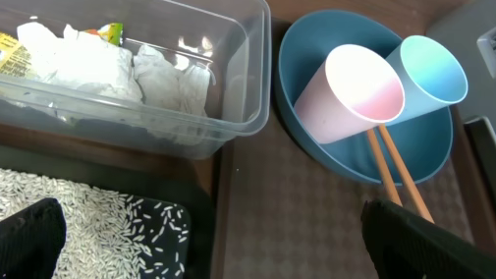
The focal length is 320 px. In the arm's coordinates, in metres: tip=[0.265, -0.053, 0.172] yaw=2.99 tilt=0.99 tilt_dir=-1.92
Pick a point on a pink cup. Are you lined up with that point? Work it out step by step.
Pink cup: pixel (349, 90)
Where the gripper would land if lowered straight down: (145, 252)
Offset right in the picture ≈ 0.176 m
Offset up in the picture ≈ 0.146 m
Picture right, in the arm's axes = (cos(yaw), sin(yaw)) = (cos(2.99), sin(2.99)) = (-0.989, 0.151)
Picture up, in the arm's axes = (-sin(yaw), cos(yaw)) = (-0.151, -0.989)
Move = offset right × picture right + offset up × picture up = 0.176 × (-0.989, 0.151) + 0.146 × (-0.151, -0.989) = (-0.196, -0.118) m
Goal = tip + move = (0.265, -0.053) + (-0.196, -0.118) = (0.069, -0.171) m
Distance to move = √((-0.196)² + (-0.118)²) = 0.229 m
Lined up (within 0.02 m)? 0.229 ≥ 0.02, so no
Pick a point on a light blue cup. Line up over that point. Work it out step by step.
Light blue cup: pixel (427, 67)
Where the gripper would land if lowered straight down: (145, 252)
Offset right in the picture ≈ 0.265 m
Offset up in the picture ≈ 0.179 m
Picture right, in the arm's axes = (cos(yaw), sin(yaw)) = (cos(2.99), sin(2.99)) = (-0.989, 0.151)
Picture up, in the arm's axes = (-sin(yaw), cos(yaw)) = (-0.151, -0.989)
Move = offset right × picture right + offset up × picture up = 0.265 × (-0.989, 0.151) + 0.179 × (-0.151, -0.989) = (-0.289, -0.137) m
Goal = tip + move = (0.265, -0.053) + (-0.289, -0.137) = (-0.024, -0.190) m
Distance to move = √((-0.289)² + (-0.137)²) = 0.320 m
Already lined up (within 0.02 m)? 0.320 ≥ 0.02, so no
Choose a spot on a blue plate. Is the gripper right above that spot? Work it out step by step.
Blue plate: pixel (329, 28)
Where the gripper would land if lowered straight down: (145, 252)
Offset right in the picture ≈ 0.185 m
Offset up in the picture ≈ 0.244 m
Picture right, in the arm's axes = (cos(yaw), sin(yaw)) = (cos(2.99), sin(2.99)) = (-0.989, 0.151)
Picture up, in the arm's axes = (-sin(yaw), cos(yaw)) = (-0.151, -0.989)
Move = offset right × picture right + offset up × picture up = 0.185 × (-0.989, 0.151) + 0.244 × (-0.151, -0.989) = (-0.220, -0.213) m
Goal = tip + move = (0.265, -0.053) + (-0.220, -0.213) = (0.045, -0.266) m
Distance to move = √((-0.220)² + (-0.213)²) = 0.306 m
Lined up (within 0.02 m)? 0.306 ≥ 0.02, so no
